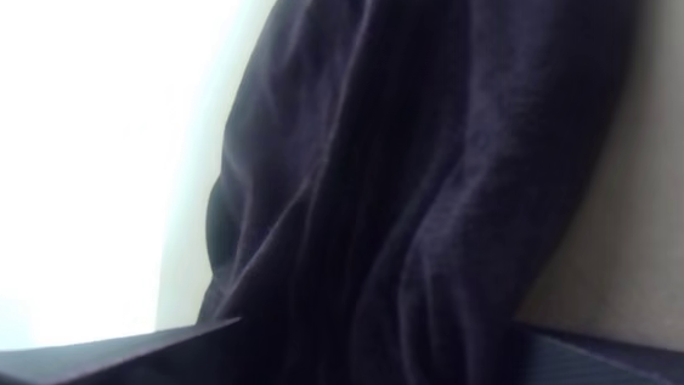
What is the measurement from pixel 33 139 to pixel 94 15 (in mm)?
179

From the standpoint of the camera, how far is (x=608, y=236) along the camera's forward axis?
8.1cm

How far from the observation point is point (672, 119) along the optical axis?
72 mm

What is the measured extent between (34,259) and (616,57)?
23.49 inches

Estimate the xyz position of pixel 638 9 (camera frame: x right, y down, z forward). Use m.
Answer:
(0.070, -0.046, 0.075)

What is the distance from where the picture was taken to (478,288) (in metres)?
0.086

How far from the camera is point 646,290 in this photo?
0.071 metres

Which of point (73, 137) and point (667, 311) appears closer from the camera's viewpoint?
point (667, 311)

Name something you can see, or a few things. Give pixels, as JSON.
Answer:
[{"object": "t-shirt", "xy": [431, 158]}]

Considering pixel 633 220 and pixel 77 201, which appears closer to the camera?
pixel 633 220

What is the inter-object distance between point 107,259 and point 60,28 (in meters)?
0.316

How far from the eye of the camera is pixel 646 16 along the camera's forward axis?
76mm

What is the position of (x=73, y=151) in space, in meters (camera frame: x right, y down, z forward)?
(-0.346, -0.059, 0.460)

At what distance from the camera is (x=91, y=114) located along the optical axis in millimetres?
470

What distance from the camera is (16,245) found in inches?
16.51

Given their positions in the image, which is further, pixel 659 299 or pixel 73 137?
pixel 73 137

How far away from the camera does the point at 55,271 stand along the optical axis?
452 mm

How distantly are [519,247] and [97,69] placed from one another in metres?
0.552
